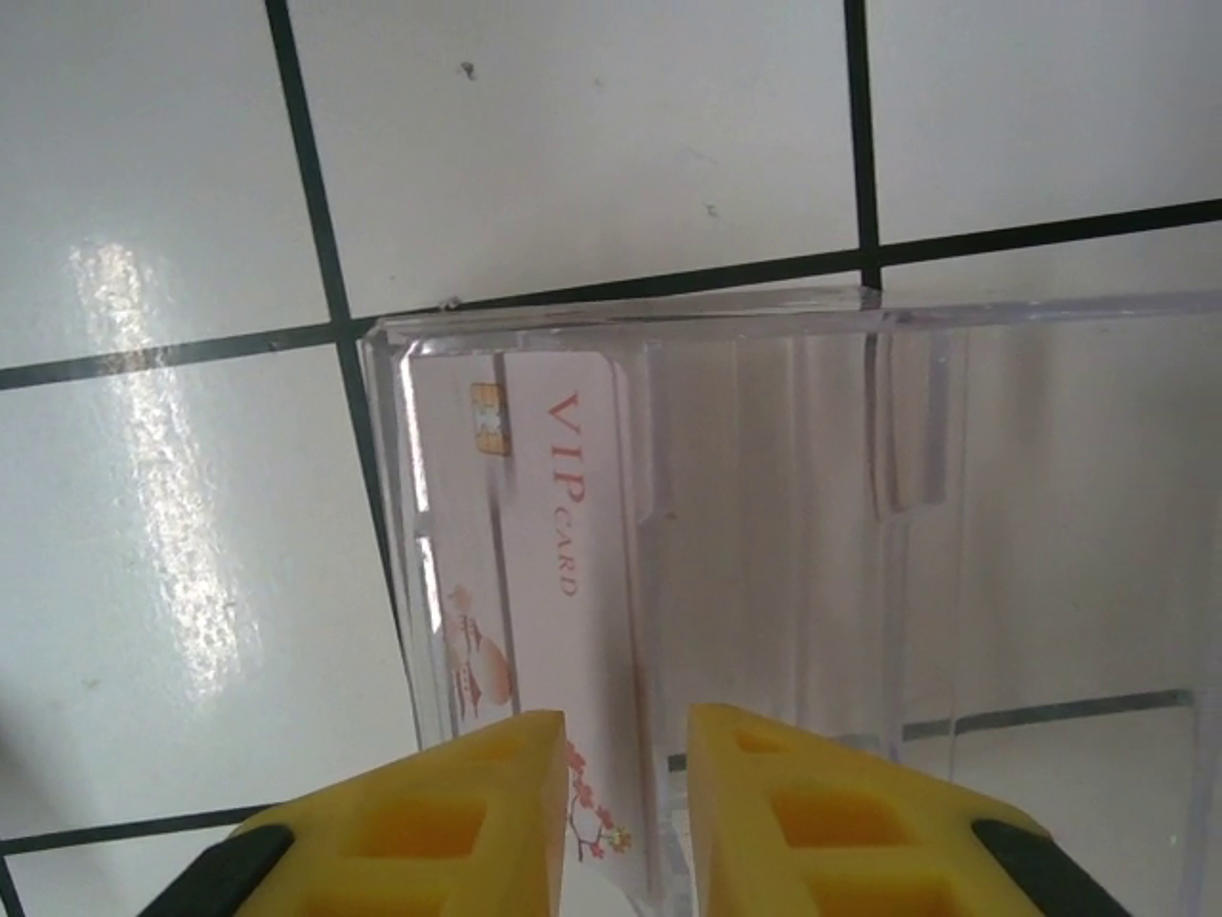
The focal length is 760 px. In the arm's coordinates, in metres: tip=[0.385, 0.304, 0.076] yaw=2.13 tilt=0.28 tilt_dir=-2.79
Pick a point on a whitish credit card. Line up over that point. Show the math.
Whitish credit card: at (533, 554)
Going straight down, the gripper lands at: (618, 681)
Error right in the image ≈ -0.012 m
Error up in the image ≈ 0.017 m
Image right, in the arm's axes = (cos(yaw), sin(yaw)) = (cos(2.13), sin(2.13)) = (-0.531, 0.848)
Image up, in the arm's axes = (-sin(yaw), cos(yaw)) = (-0.848, -0.531)
Move = error right * image right + error up * image up = -0.012 * (-0.531, 0.848) + 0.017 * (-0.848, -0.531) = (-0.008, -0.019) m
New position = tip + move = (0.385, 0.304) + (-0.008, -0.019) = (0.377, 0.285) m
Distance to move = sqrt((-0.008)^2 + (-0.019)^2) = 0.021 m
Lined up to begin with (within 0.02 m)? 0.021 >= 0.02, so no
